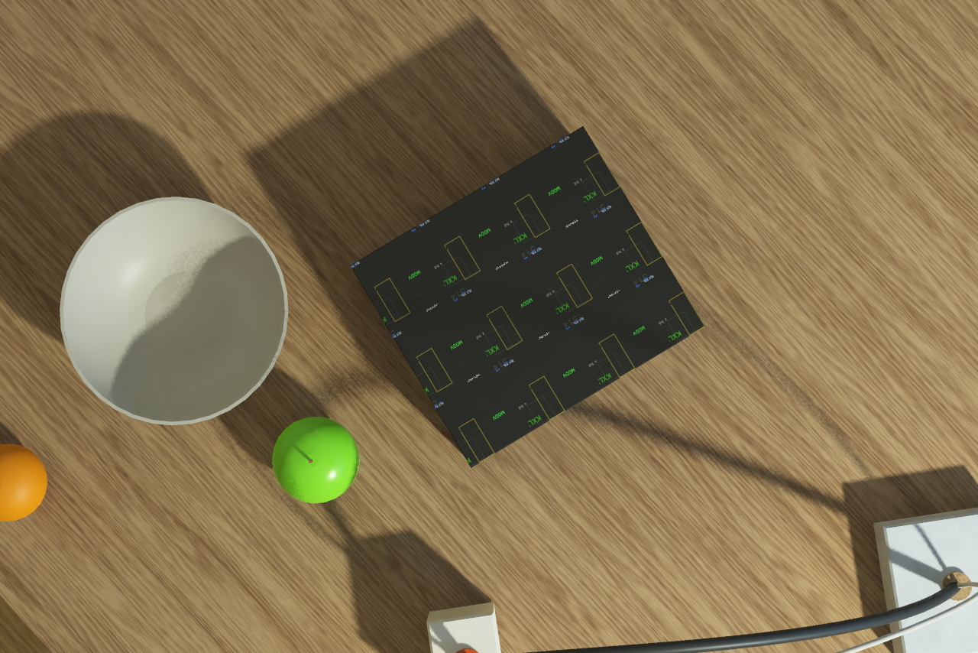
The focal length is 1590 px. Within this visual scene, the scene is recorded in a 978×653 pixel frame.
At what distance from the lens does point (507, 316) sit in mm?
1321

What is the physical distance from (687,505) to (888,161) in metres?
0.35

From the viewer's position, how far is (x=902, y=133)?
1.42 meters

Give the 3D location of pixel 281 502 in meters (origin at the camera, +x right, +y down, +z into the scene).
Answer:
(-0.183, 0.156, 1.404)

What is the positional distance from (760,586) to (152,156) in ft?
2.17

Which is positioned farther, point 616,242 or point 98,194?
point 98,194

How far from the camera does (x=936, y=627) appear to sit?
1359 millimetres

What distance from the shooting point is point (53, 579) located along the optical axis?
55.14 inches

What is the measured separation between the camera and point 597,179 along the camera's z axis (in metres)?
1.33

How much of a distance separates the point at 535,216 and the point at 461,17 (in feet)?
0.72

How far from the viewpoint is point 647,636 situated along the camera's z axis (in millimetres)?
1398

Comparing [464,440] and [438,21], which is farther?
[438,21]

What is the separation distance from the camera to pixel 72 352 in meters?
1.34

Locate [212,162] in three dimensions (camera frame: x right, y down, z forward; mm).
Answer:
(-247, -146, 1418)

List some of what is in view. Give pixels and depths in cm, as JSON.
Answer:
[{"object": "box", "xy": [527, 296], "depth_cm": 132.2}]

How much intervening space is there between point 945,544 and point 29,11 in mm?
934

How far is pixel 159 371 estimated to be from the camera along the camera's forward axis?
139.9 centimetres
